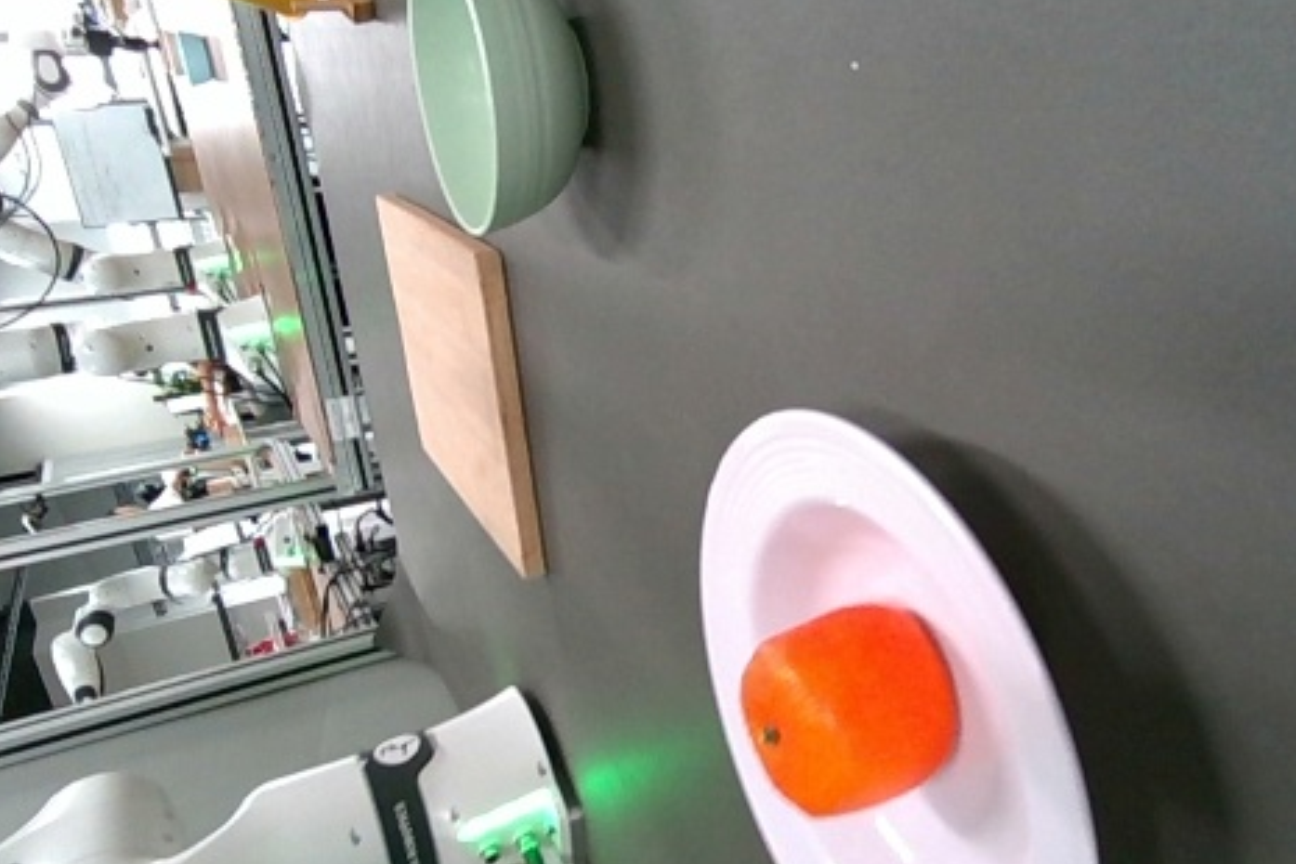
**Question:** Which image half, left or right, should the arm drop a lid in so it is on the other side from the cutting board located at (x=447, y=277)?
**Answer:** right

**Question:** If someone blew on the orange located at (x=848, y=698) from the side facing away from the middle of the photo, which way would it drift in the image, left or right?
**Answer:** left

